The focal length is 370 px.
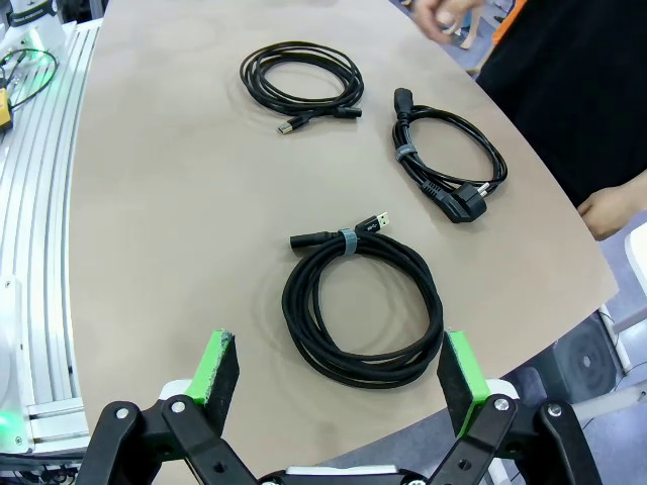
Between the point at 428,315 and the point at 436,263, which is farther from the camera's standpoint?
the point at 436,263

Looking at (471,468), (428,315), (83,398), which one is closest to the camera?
(471,468)

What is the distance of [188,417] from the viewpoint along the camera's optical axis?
0.081m

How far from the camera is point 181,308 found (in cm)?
27.5

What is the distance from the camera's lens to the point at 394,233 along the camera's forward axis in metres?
0.346

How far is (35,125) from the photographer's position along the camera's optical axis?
529mm

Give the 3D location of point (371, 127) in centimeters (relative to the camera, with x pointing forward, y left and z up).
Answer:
(42.0, -5.6, 14.7)

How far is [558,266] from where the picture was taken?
367 mm

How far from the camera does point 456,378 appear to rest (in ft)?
0.349

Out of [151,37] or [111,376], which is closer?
[111,376]

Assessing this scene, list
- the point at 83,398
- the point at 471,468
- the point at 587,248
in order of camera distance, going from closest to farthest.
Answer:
the point at 471,468 → the point at 83,398 → the point at 587,248

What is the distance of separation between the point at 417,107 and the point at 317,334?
0.321 m

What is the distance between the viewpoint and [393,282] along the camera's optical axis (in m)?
0.320

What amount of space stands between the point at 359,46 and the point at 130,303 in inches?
19.54

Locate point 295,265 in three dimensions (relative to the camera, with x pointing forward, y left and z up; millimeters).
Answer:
(312, 25, -13)

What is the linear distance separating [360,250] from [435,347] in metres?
0.106

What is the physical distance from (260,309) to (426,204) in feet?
0.666

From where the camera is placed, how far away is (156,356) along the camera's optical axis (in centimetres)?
25.2

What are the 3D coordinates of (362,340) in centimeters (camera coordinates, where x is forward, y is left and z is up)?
(28.9, -3.0, -7.2)

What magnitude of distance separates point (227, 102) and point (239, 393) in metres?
0.326

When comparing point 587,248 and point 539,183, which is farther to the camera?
point 539,183

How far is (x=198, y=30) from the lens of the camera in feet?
1.607

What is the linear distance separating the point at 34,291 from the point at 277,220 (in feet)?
1.204
